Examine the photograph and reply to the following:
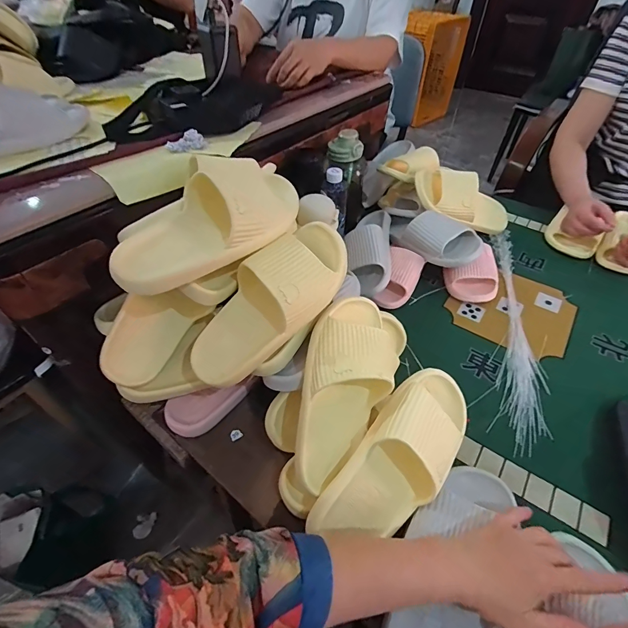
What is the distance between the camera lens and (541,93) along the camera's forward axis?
84.24 inches

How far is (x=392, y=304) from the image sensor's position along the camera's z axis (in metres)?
0.681

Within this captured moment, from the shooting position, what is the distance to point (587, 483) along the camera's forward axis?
18.02 inches

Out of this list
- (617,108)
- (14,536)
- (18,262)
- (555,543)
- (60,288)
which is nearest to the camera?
(555,543)

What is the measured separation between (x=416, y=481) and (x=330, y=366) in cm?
17.3

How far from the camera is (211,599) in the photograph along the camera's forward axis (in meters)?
0.250

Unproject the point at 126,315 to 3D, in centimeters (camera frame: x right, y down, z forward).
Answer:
(-23.8, 0.2, 44.7)

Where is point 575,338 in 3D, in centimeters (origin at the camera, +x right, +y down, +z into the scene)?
(48.1, 4.5, 64.6)

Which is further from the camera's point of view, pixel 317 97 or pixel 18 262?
pixel 317 97

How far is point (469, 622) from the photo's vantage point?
34.7 cm

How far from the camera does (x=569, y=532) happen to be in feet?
1.348

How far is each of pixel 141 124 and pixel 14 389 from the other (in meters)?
0.557

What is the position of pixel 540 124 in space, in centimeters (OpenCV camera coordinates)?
(73.5, -61.4, 113.9)

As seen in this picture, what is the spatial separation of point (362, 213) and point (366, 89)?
303 millimetres

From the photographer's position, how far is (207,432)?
1.687ft

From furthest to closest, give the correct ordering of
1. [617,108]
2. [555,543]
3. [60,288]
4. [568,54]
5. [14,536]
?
[568,54], [617,108], [14,536], [60,288], [555,543]

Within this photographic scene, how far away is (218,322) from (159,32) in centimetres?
120.0

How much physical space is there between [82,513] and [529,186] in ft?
4.962

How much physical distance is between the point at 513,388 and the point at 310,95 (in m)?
0.736

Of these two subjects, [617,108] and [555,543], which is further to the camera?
[617,108]

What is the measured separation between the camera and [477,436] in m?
0.511

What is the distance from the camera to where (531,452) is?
490 millimetres
